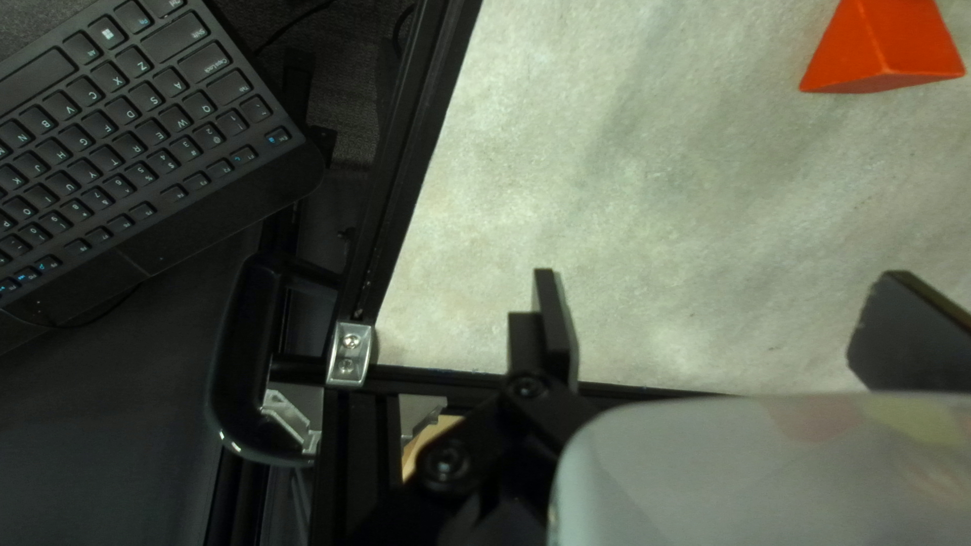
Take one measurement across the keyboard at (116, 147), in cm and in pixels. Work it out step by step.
True span ~ 17.9 cm
Opposite edges: (55, 28), (175, 260)
Apparent span = sqrt((175 - 55)**2 + (260 - 28)**2) = 261 px
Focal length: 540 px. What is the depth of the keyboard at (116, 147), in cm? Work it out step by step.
Distance = focal length * true span / apparent span = 540 * 17.9 / 261 = 37.0 cm
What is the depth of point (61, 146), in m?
0.353
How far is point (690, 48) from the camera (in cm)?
22.0
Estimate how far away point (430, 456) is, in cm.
9.6
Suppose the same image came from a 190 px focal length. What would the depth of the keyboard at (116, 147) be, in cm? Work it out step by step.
Distance = focal length * true span / apparent span = 190 * 17.9 / 261 = 13.0 cm
